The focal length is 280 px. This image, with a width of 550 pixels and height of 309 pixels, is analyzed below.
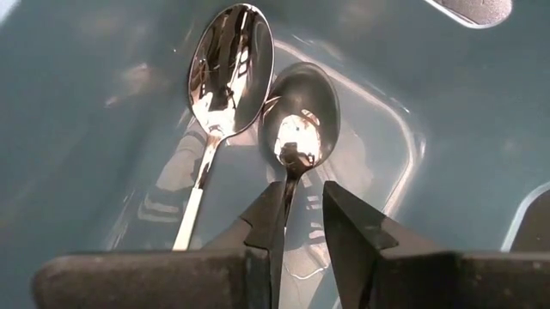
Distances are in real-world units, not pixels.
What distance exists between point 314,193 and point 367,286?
6.8 centimetres

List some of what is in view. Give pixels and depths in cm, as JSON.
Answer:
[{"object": "silver spoon", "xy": [300, 112], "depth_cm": 12.4}]

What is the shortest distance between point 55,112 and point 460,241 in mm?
175

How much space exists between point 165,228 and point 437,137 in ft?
0.437

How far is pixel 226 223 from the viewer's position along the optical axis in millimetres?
130

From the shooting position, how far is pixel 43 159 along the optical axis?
119mm

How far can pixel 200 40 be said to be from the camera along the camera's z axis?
130 mm

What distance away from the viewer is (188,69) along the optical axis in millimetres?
131

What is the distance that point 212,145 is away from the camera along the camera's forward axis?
0.413 feet

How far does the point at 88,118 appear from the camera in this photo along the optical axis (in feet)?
0.410

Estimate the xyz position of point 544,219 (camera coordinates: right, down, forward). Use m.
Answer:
(0.156, 0.037, 0.158)

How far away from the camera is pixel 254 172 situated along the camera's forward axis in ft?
0.430

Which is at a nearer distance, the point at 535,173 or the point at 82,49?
the point at 535,173

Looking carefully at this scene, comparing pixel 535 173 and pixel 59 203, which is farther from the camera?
pixel 59 203

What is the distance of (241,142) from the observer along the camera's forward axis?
0.428ft

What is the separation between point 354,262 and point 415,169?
0.271 feet

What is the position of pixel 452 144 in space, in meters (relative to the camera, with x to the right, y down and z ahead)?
(0.081, -0.005, 0.124)
